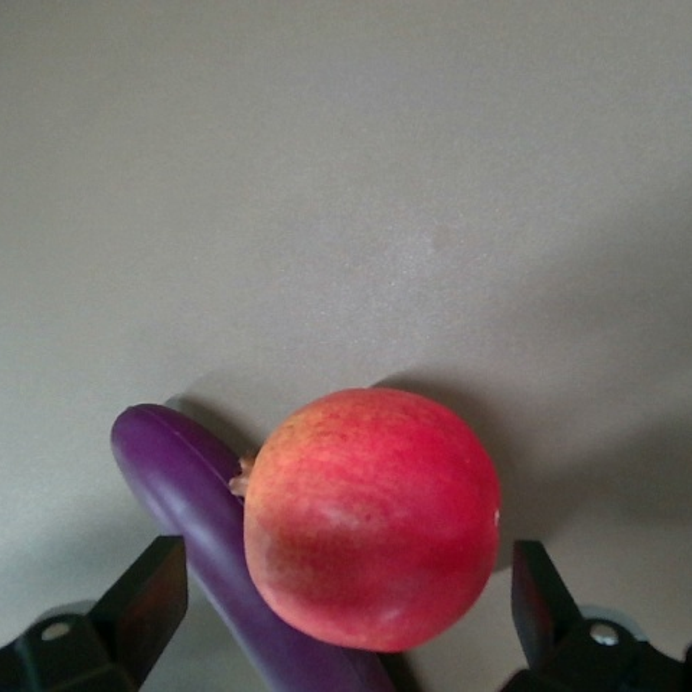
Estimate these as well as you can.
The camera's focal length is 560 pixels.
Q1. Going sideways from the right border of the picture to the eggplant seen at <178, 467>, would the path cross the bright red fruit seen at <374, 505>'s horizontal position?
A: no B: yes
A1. B

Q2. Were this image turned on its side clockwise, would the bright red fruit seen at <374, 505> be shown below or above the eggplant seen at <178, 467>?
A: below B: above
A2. A

